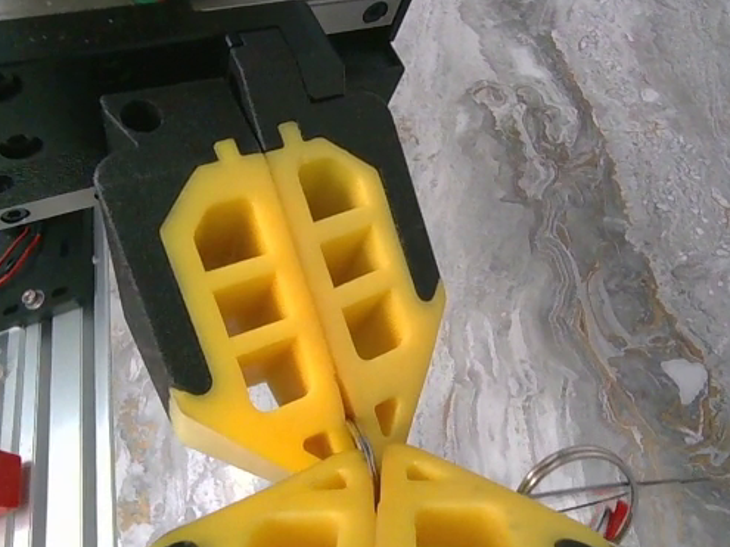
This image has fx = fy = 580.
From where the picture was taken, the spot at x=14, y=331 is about 37.6 cm away.
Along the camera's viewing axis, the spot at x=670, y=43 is 36.5 cm out.
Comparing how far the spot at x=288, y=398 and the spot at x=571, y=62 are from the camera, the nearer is the spot at x=288, y=398.
